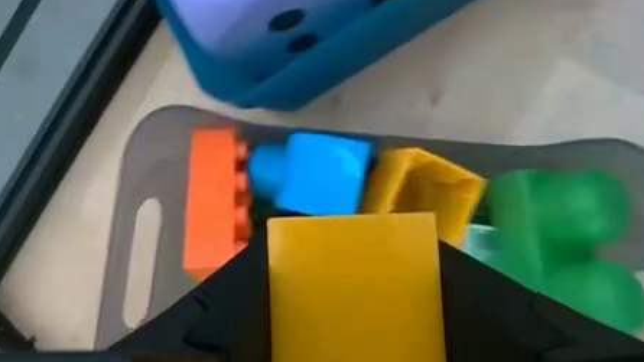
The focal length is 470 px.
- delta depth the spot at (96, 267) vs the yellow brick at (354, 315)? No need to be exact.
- ~20 cm
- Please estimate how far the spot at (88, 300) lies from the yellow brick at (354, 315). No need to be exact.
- ~25 cm
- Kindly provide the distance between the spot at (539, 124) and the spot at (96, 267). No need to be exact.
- ~26 cm
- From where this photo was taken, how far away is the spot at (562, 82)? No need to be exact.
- ~23 cm
